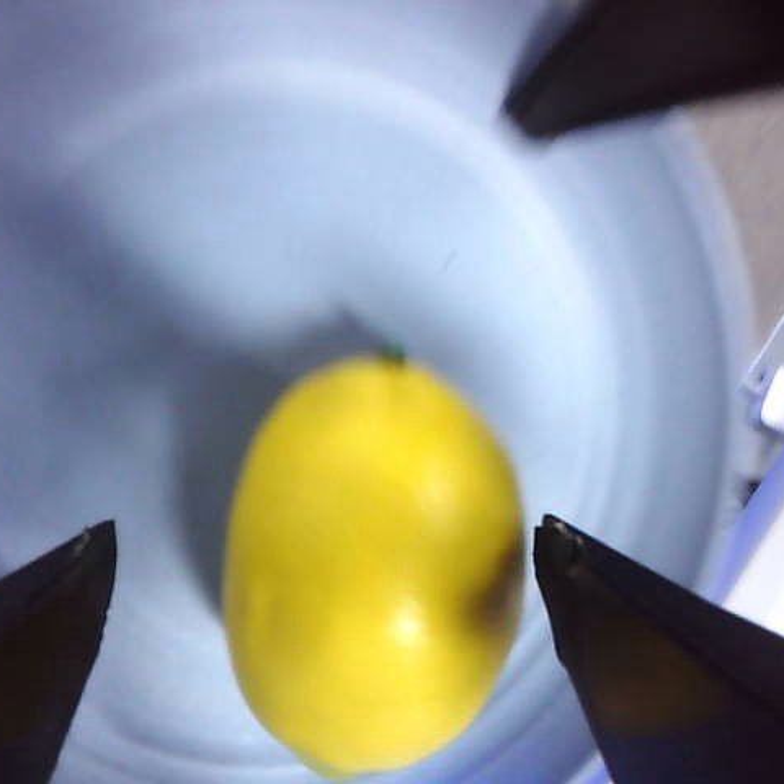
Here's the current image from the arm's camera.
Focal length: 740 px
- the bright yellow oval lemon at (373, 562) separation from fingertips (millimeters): 13
